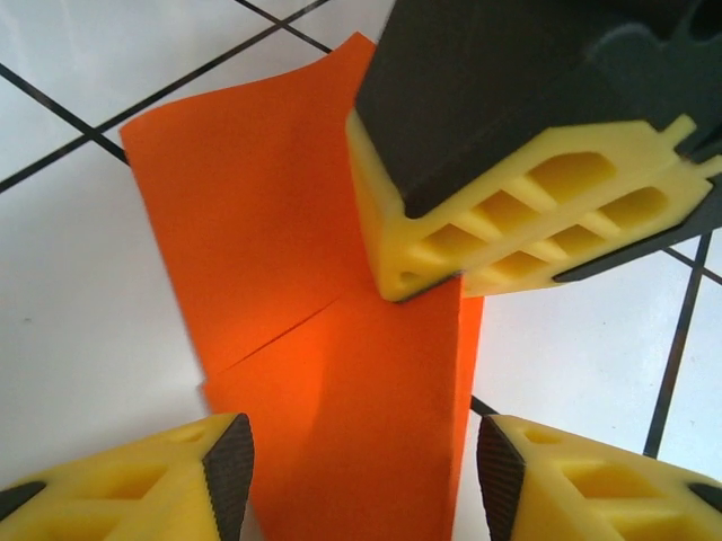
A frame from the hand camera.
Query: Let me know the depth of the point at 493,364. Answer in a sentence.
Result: It's about 132 millimetres away.
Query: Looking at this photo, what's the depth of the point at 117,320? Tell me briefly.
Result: Somewhere near 120 millimetres.
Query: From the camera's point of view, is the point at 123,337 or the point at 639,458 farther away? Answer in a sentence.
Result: My answer is the point at 123,337.
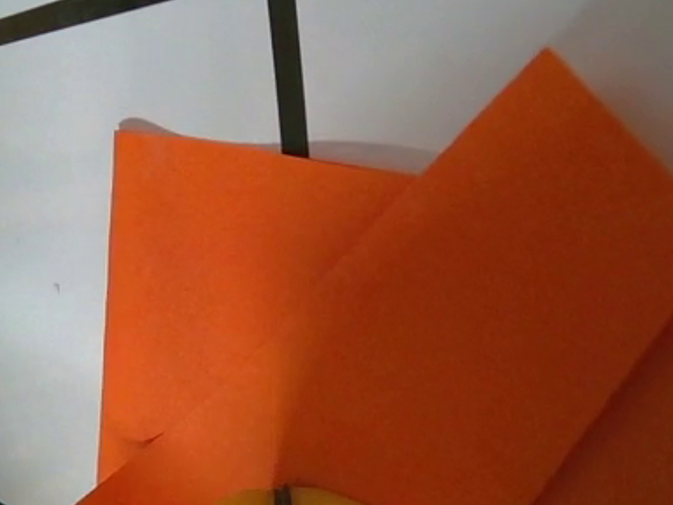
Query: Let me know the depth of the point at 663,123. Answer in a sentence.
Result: It's about 58 millimetres away.
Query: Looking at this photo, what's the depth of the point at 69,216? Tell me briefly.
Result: Somewhere near 108 millimetres.
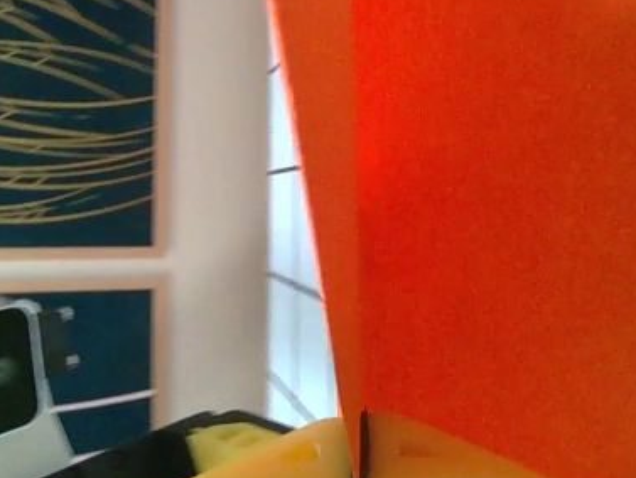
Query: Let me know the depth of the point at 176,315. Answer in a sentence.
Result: It's about 695 millimetres away.
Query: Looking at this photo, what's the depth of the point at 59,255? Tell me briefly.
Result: Somewhere near 670 millimetres.
